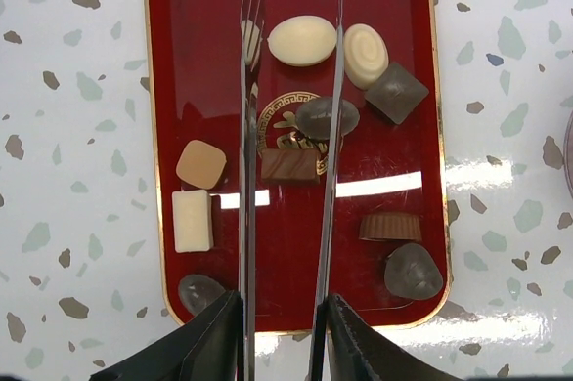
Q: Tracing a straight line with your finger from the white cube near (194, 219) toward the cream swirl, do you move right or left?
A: right
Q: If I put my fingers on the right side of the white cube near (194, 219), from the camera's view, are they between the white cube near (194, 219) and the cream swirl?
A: yes
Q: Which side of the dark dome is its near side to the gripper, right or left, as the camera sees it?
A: left
